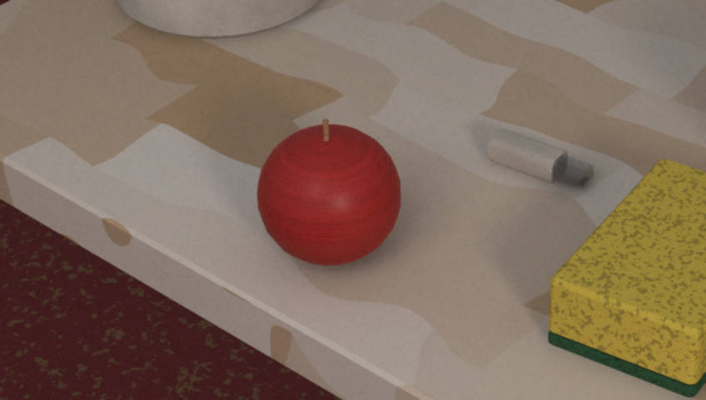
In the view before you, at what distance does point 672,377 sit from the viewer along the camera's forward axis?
750 mm

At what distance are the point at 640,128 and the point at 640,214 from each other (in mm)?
126

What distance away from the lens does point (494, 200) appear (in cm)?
86.7

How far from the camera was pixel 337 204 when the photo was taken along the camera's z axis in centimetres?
79.3

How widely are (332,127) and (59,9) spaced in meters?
0.272

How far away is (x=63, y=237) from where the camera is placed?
2.154 m

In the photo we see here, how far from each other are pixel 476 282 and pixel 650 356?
0.098m

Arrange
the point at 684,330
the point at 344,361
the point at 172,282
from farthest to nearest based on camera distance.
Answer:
the point at 172,282, the point at 344,361, the point at 684,330

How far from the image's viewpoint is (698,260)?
76.8cm

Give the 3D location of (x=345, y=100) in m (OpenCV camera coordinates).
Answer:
(-0.004, -0.051, 0.942)

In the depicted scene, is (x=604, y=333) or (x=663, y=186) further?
(x=663, y=186)

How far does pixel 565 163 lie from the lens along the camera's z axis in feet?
2.850

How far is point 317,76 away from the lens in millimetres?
962

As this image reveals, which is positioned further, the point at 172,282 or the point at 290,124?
the point at 290,124

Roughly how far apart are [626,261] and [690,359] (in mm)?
53

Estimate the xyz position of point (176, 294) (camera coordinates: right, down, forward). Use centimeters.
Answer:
(-8.2, 4.4, 85.5)

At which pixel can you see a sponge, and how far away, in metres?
(641,284), 0.756 metres

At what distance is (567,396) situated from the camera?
2.478ft
